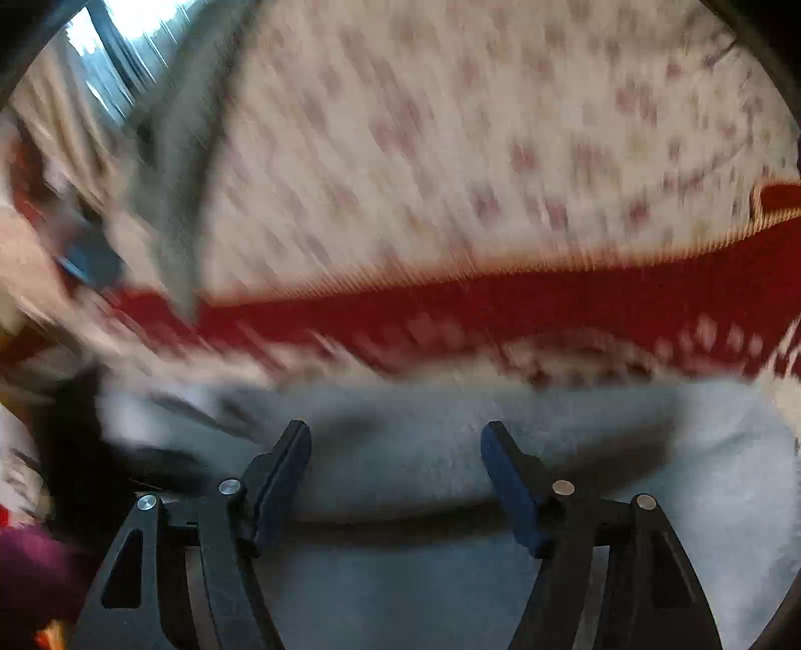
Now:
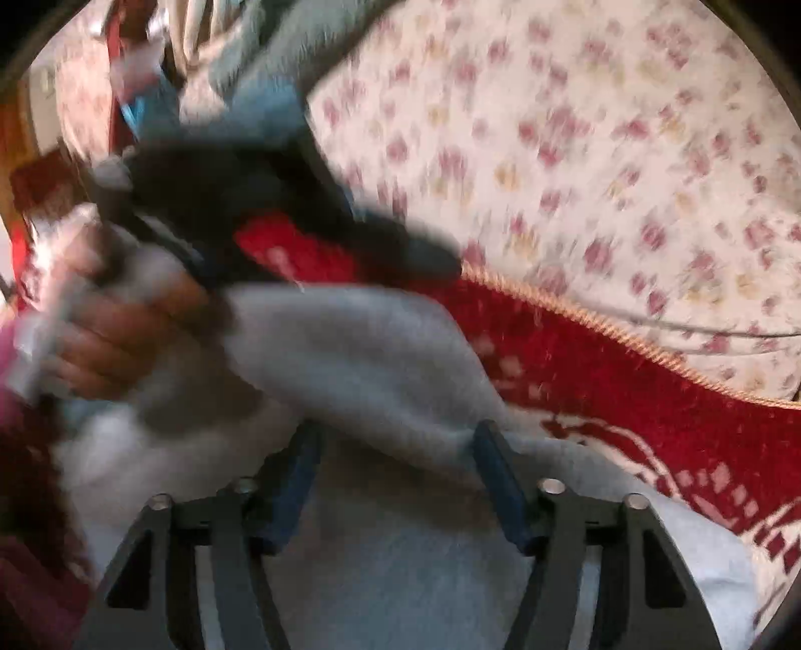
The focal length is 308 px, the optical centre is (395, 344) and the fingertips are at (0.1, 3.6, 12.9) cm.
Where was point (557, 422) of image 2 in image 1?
[505, 355]
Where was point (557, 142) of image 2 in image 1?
[409, 128]
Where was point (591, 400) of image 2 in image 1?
[536, 324]
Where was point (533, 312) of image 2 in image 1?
[461, 285]
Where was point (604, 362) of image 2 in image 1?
[539, 288]
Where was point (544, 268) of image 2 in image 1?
[449, 242]
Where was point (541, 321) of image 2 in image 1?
[470, 287]
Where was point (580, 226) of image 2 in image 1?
[459, 188]
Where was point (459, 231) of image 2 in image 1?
[368, 245]
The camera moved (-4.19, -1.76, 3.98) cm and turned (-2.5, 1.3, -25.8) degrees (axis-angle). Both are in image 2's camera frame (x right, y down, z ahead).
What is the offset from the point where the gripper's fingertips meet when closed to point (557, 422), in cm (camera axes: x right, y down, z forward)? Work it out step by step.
In image 1: (505, 355)
Lens distortion: too large to triangulate
Depth by eye ≈ 18.8 cm
Right of the camera ≈ 11.3 cm
Down from the camera ≈ 5.5 cm
Offset = (right, down, depth) - fingertips = (11.3, 5.5, 18.8) - (0.1, 3.6, 12.9) = (11.2, 1.9, 5.9) cm
Between the fingers? no
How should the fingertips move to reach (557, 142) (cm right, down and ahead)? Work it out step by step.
In image 1: (409, 128)
Lens distortion: too large to triangulate
Depth by eye ≈ 20.0 cm
Right of the camera ≈ 14.4 cm
Down from the camera ≈ -17.9 cm
Offset = (right, down, depth) - fingertips = (14.4, -17.9, 20.0) - (0.1, 3.6, 12.9) = (14.3, -21.5, 7.1) cm
Between the fingers? no
